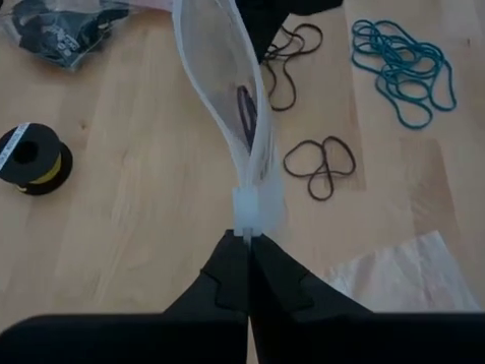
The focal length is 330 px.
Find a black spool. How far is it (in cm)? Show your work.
Location: (37, 167)
Edges: (5, 133), (59, 186)
Size in pixels = √((59 - 5)² + (186 - 133)²) = 76 px
Physical size ≈ 7.4 cm
Distance from the camera = focal length × physical size / size in pixels = 330 × 7.4 / 76 = 32.1 cm
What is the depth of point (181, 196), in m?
0.337
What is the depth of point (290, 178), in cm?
34.3
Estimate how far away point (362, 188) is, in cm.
33.7
